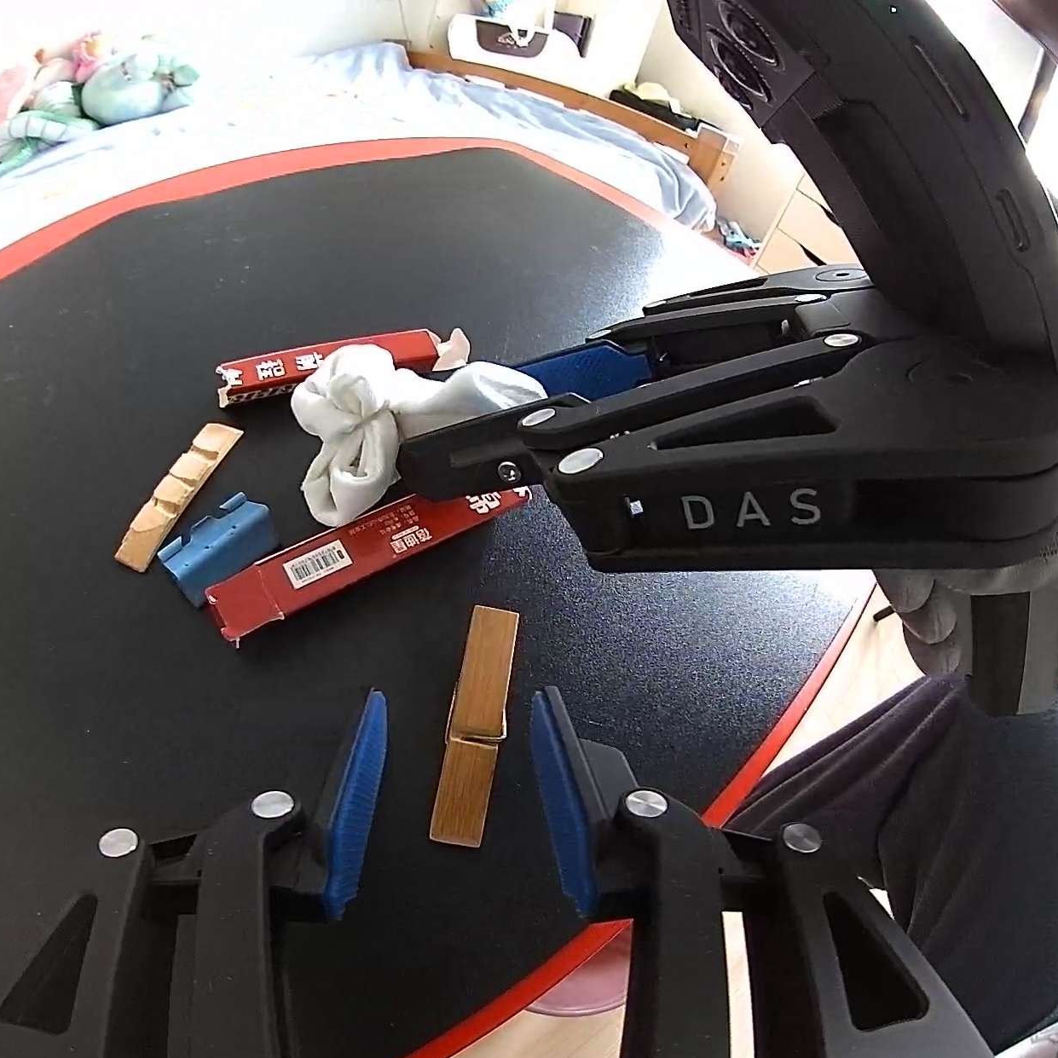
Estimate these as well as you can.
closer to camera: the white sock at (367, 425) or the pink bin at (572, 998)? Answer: white sock
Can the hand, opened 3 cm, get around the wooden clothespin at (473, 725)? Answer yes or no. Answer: Yes.
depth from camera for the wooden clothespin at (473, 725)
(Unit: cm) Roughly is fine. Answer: 12
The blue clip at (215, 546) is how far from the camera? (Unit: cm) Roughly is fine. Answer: 13
